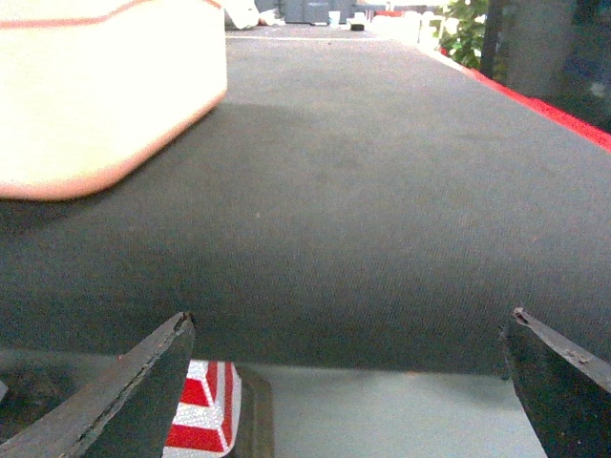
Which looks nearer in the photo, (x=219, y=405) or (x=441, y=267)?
(x=441, y=267)

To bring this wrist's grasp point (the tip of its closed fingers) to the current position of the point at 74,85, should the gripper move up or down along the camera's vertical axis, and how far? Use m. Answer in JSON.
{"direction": "up", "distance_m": 0.101}

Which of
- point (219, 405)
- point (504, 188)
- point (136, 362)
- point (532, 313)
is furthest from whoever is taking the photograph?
point (219, 405)

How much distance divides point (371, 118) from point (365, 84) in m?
0.210

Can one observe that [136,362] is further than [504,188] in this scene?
No

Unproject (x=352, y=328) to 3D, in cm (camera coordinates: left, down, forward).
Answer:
(-2.0, 4.5, 18.6)

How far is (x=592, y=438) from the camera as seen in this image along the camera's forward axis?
0.072m

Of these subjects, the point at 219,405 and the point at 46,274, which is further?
the point at 219,405

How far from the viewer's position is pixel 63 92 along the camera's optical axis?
0.193m

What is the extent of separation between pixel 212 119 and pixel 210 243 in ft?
0.787

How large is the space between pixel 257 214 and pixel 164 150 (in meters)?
0.140

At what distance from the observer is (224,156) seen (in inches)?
12.01

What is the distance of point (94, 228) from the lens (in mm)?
217

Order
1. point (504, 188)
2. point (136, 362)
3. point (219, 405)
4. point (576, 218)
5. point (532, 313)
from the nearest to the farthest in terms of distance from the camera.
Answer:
point (136, 362) < point (532, 313) < point (576, 218) < point (504, 188) < point (219, 405)

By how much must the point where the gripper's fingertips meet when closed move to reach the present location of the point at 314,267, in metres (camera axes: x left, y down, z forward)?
(0.008, -0.007, 0.095)

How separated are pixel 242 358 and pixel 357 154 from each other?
0.624 feet

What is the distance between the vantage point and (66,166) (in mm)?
211

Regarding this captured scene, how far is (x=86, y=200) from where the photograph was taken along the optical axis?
23.8 cm

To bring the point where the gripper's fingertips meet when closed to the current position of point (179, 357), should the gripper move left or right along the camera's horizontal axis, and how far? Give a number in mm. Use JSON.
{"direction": "left", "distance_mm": 42}

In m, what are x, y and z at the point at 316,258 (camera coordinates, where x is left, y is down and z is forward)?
(-0.002, 0.011, 0.200)

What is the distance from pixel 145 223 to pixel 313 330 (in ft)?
0.378

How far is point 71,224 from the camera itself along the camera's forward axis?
0.220 meters

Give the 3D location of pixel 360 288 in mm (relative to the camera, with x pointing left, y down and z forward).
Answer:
(-24, 26, 190)

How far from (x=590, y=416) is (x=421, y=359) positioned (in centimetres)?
12.1

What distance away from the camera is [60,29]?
0.589 ft

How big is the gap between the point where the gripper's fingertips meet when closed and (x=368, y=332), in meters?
0.090

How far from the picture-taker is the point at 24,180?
0.695ft
